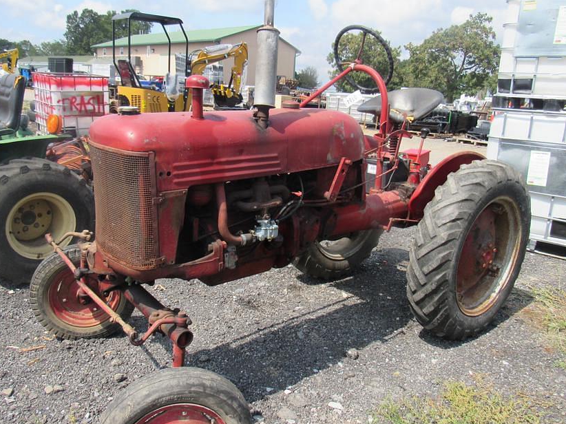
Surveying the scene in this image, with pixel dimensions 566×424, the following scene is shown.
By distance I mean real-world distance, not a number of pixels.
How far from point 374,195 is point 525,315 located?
1.42m

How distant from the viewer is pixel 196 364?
287cm

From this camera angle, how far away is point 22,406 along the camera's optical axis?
2481 mm

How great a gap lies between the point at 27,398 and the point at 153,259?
41.4 inches

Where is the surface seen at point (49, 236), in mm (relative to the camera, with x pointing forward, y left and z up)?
(2989, 1392, -146)

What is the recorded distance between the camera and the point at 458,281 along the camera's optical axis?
3.37 m

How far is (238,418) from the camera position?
206cm

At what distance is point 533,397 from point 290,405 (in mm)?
1319

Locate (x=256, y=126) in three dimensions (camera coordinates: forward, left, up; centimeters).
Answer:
(253, 13, 43)

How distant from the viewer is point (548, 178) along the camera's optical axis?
16.1 feet

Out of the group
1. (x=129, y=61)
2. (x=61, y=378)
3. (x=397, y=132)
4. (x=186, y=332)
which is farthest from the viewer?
(x=129, y=61)

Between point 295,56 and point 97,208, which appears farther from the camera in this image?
point 295,56

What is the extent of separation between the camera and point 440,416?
8.28 feet

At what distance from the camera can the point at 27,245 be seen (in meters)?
3.92

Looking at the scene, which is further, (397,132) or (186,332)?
(397,132)

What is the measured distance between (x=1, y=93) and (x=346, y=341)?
4.26 m

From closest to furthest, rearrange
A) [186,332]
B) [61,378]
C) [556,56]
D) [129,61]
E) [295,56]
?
[186,332] → [61,378] → [556,56] → [129,61] → [295,56]

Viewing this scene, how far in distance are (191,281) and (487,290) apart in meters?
2.22

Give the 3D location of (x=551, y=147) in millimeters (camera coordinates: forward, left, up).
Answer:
(4850, -2563, 615)

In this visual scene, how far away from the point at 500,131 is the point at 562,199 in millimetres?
890

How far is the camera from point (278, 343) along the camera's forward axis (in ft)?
10.4

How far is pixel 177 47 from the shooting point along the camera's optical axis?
5002 centimetres

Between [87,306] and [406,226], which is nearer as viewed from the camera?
[87,306]
